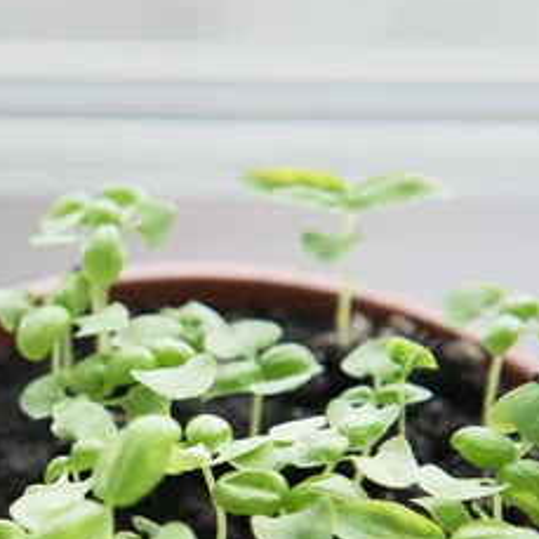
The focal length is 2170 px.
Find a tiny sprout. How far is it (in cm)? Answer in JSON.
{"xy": [347, 210], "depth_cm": 33.6}
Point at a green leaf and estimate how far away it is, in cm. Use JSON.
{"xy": [396, 191], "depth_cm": 33.1}
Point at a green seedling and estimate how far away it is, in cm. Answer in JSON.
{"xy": [97, 516], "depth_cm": 27.2}
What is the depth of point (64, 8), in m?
0.423
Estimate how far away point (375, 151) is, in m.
0.410
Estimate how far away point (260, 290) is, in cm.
37.0
